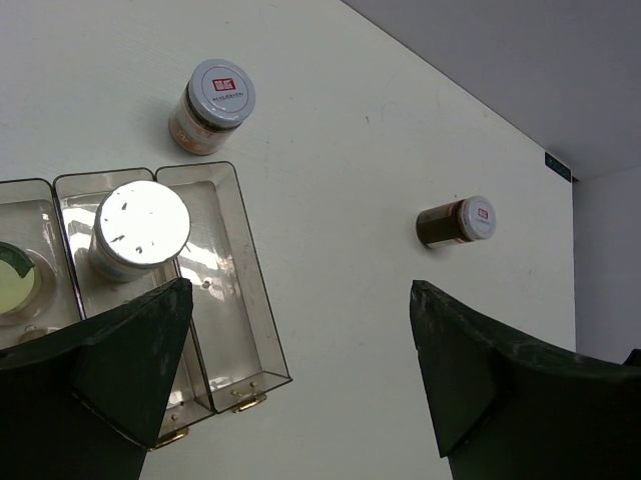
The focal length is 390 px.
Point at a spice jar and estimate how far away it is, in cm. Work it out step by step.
Position in the image: (216, 102)
Edges: (184, 93), (241, 123)
Apparent span = √((241 − 184)² + (123 − 93)²) = 64 px
True span ≈ 5.9 cm
Depth = focal length × true span ÷ apparent span = 390 × 5.9 ÷ 64 = 36.0 cm
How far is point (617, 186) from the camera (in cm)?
86.9
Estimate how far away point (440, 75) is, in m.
0.689
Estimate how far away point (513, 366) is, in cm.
7.1
